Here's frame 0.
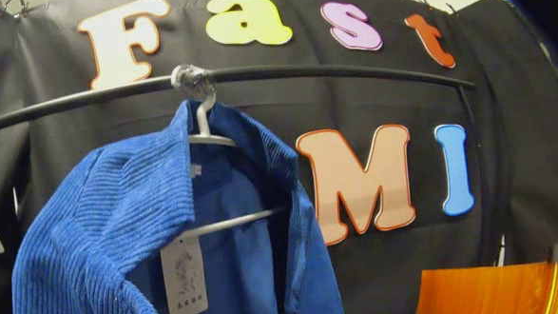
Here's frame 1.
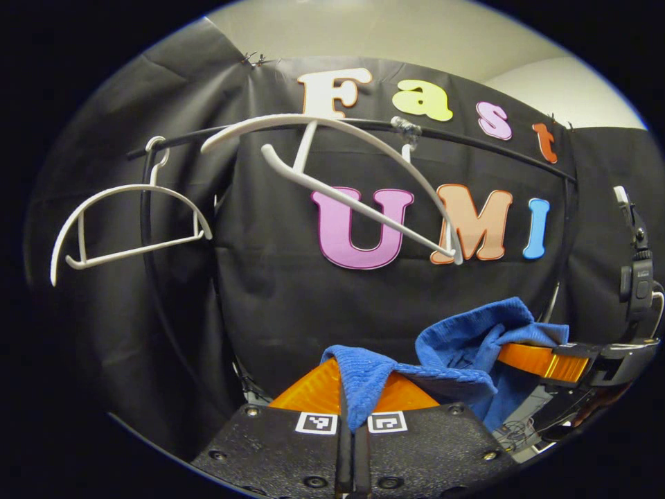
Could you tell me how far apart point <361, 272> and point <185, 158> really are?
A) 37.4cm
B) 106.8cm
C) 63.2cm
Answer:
C
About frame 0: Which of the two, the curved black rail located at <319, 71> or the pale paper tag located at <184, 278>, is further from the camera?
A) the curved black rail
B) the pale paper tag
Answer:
A
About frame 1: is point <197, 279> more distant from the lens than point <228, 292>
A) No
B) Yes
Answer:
A
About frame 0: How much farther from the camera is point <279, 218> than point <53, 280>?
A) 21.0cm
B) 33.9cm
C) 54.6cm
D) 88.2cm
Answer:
A
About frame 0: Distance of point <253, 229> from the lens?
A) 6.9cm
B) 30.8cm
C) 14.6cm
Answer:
B
